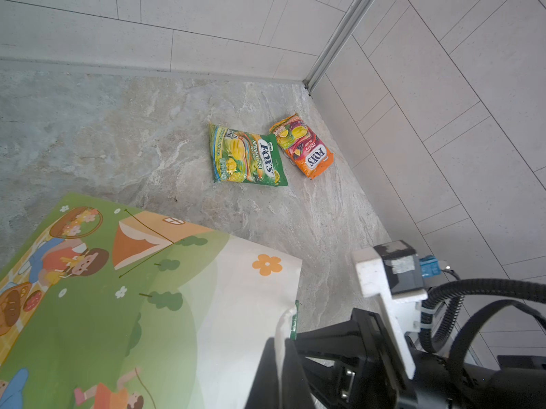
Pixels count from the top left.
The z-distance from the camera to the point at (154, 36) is 18 inches.
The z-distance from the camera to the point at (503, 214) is 19 inches.
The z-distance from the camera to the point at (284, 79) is 27 inches.
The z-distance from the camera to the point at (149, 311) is 7 inches.
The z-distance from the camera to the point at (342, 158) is 27 inches.
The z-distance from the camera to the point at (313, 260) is 19 inches.
